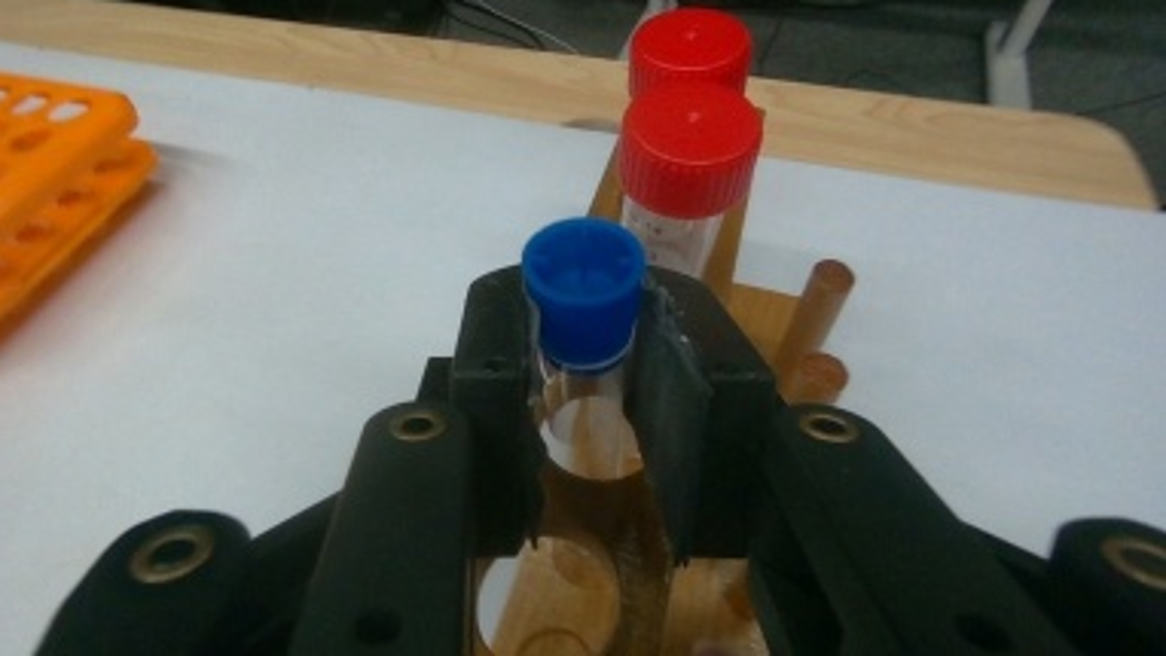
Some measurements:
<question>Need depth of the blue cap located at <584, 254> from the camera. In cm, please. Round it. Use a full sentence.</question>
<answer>The blue cap located at <584, 254> has a depth from the camera of 9 cm.</answer>
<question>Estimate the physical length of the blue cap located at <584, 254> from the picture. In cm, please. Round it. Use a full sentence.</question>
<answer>Along its longest axis, the blue cap located at <584, 254> measures 2 cm.</answer>
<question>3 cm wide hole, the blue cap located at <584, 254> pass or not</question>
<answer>Yes.</answer>
